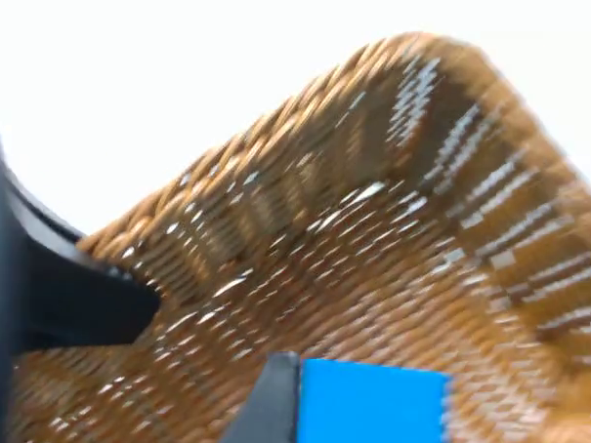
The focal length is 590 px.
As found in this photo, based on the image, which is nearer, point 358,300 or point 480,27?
point 358,300

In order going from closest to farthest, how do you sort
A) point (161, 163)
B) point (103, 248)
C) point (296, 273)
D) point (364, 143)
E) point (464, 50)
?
point (103, 248), point (464, 50), point (364, 143), point (296, 273), point (161, 163)

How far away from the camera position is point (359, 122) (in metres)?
0.262

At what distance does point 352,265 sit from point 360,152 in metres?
0.067

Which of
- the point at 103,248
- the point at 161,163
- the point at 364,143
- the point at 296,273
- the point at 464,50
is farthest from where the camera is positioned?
the point at 161,163

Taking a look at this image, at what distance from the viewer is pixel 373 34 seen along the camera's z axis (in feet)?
1.580

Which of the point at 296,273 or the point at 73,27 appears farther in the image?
the point at 73,27

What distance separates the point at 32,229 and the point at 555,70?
429 mm

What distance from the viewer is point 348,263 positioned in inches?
12.77

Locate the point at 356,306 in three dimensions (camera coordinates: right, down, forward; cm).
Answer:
(3.2, 4.6, 31.6)

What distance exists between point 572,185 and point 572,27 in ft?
1.025

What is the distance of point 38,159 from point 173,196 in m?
0.252

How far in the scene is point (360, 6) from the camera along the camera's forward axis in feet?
1.611

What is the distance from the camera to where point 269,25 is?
1.582 feet

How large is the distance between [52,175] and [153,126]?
0.080 m

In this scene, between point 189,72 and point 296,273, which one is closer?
point 296,273

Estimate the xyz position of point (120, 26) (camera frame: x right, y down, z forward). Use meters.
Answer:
(-0.139, -0.154, 0.479)

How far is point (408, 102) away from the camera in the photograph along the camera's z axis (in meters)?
0.269

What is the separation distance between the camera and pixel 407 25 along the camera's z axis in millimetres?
485

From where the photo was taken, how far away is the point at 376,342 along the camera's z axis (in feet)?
1.014

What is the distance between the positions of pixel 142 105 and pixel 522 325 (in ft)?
1.014

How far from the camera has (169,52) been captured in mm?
472

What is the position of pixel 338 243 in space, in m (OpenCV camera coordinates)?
(0.024, 0.012, 0.328)
